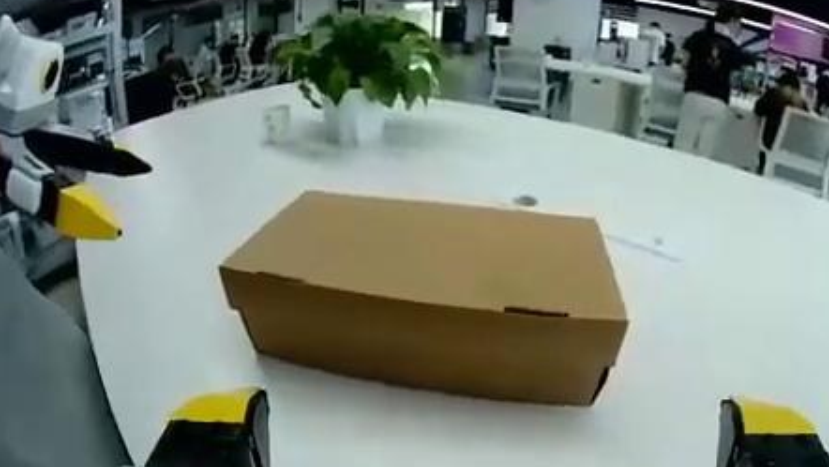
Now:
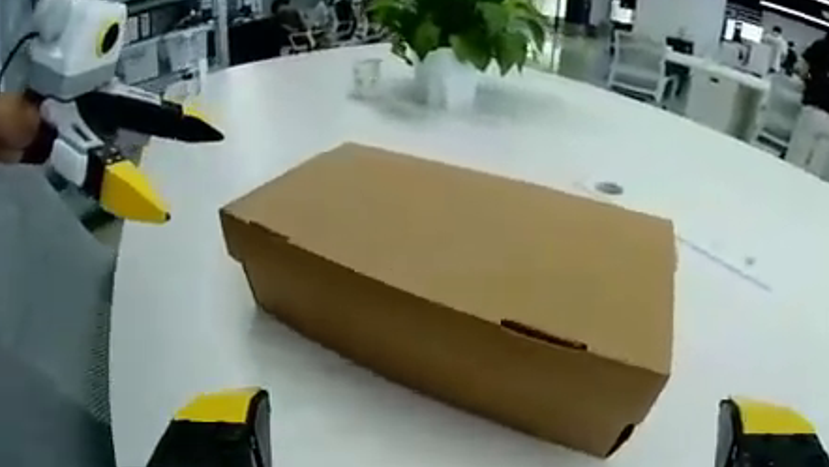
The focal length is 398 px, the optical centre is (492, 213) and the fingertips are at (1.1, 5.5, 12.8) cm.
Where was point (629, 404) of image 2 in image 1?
[600, 352]
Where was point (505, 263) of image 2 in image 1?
[480, 268]
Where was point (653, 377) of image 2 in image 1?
[616, 325]
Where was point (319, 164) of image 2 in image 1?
[290, 214]
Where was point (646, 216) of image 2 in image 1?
[572, 218]
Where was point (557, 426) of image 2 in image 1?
[544, 388]
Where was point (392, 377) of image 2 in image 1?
[387, 381]
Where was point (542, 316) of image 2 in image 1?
[525, 299]
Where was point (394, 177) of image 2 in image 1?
[361, 215]
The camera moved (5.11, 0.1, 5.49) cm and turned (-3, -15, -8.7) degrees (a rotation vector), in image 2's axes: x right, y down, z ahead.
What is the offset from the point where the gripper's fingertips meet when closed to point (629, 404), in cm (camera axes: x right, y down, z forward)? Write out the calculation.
In image 1: (600, 352)
Lens distortion: too large to triangulate
Depth by eye ≈ 16.9 cm
Right of the camera ≈ 6.6 cm
Down from the camera ≈ 9.2 cm
From the fingertips = (right, down, depth) - fingertips = (6.6, 9.2, 16.9) - (1.1, 5.5, 12.8) = (5.5, 3.7, 4.1) cm
Between the fingers? no
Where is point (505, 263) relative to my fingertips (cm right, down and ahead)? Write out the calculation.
In image 1: (480, 268)
Lens distortion: small
Without the rotation = (480, 268) rotated by (3, 15, 8.7) degrees = (578, 253)
Shift in x = 578 - 505 = 73 px
Pixels from centre = 578 - 492 = 86 px
Depth = (focal length * move right - pixels from centre * move ahead) / shift = (398 * 5.11 - 86 * 5.49) / 73 = (2033.78 - 472.14) / 73 = 1561.64 / 73 = 21.4 cm
Right of the camera = (x - centre x) * depth / focal length = (505 - 492) * 21.4 / 398 = 0.7 cm
Down from the camera = (y - centre y) * depth / focal length = (263 - 213) * 21.4 / 398 = 2.7 cm
From the fingertips = (right, down, depth) - fingertips = (0.7, 2.7, 21.4) - (1.1, 5.5, 12.8) = (-0.4, -2.8, 8.6) cm
Between the fingers? no
